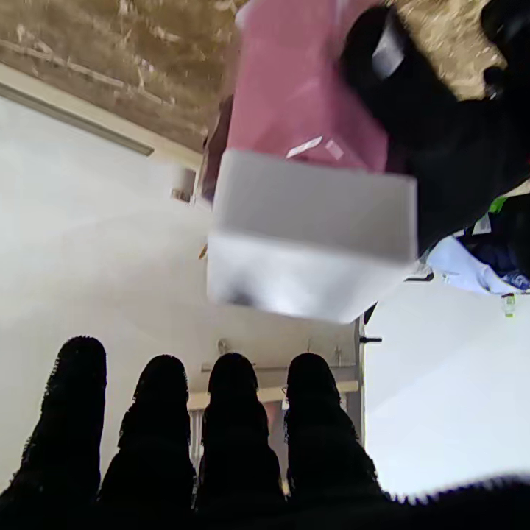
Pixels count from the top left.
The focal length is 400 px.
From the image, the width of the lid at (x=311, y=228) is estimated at 5.5 cm.
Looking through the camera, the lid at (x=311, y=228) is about 10.7 cm away.
